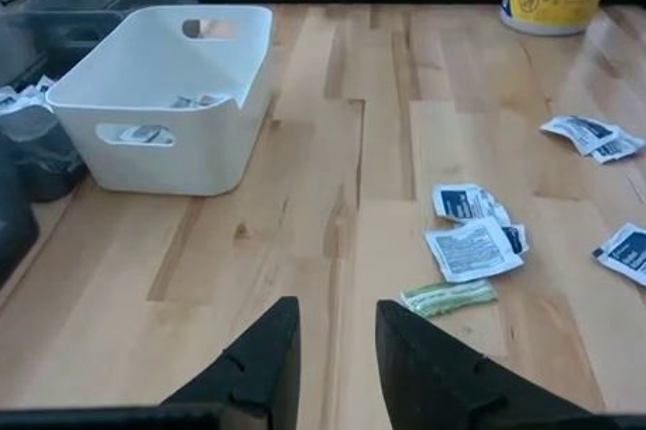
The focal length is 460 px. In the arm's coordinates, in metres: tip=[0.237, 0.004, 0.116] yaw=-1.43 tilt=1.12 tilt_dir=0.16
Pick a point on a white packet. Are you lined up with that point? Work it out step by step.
White packet: pixel (639, 253)
Where the gripper would land if it went straight down: below the picture
Gap right in the picture ≈ 0.206 m
Gap up in the picture ≈ 0.138 m
Picture right, in the arm's axes = (cos(yaw), sin(yaw)) = (cos(-1.43), sin(-1.43)) = (0.140, -0.990)
Picture up, in the arm's axes = (-sin(yaw), cos(yaw)) = (0.990, 0.140)
Move = gap right * picture right + gap up * picture up = 0.206 * (0.140, -0.990) + 0.138 * (0.990, 0.140) = (0.165, -0.185) m
New position = tip + move = (0.237, 0.004) + (0.165, -0.185) = (0.402, -0.181) m
Distance to move = sqrt(0.165^2 + (-0.185)^2) = 0.248 m
Lined up (within 0.02 m)? 0.248 >= 0.02, so no
